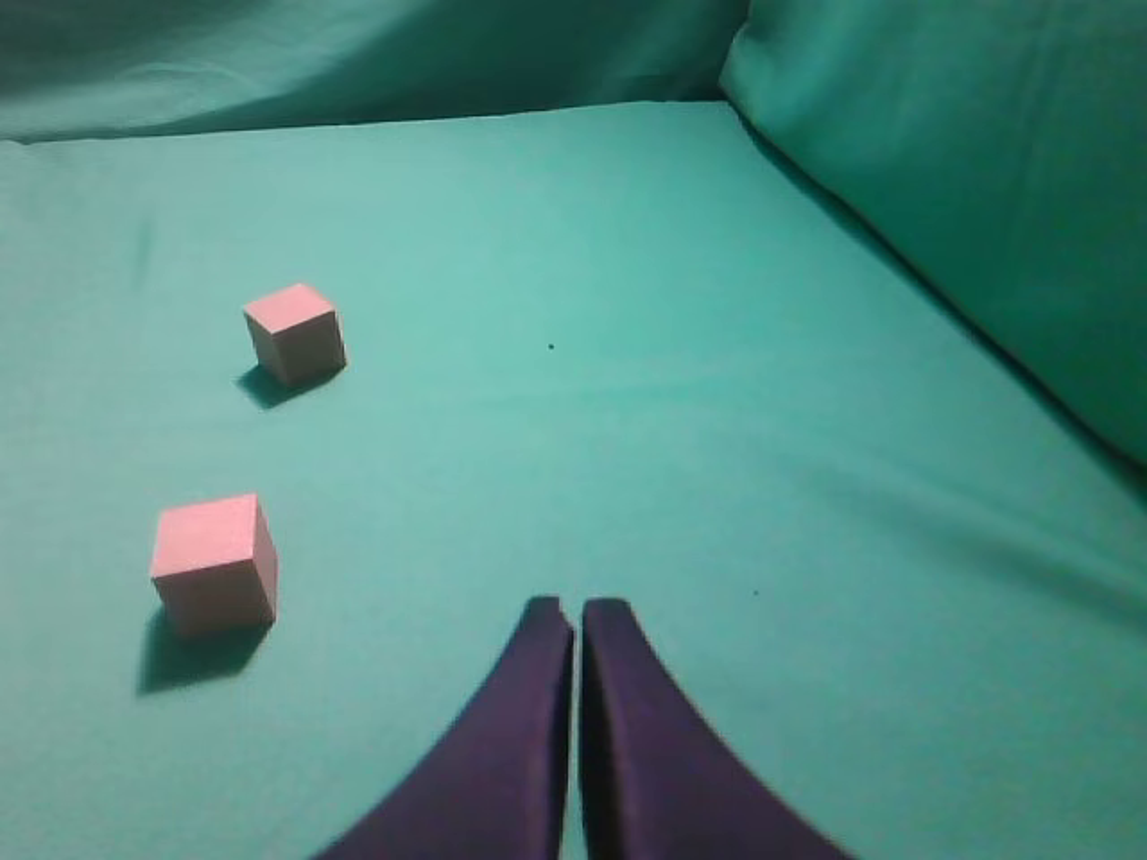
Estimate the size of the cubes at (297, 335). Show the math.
Real size ~ 4.5 cm
Opposite edges: (282, 289), (313, 382)
Size in the image = sqrt((313 - 282)**2 + (382 - 289)**2) = 98 px
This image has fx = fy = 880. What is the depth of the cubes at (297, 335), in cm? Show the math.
Depth = focal length * real size / size in the image = 880 * 4.5 / 98 = 40.4 cm
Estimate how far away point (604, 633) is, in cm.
10.2
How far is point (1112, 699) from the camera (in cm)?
25.1
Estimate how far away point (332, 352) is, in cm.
39.8
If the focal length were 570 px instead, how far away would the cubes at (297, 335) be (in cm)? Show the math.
Depth = focal length * real size / size in the image = 570 * 4.5 / 98 = 26.2 cm
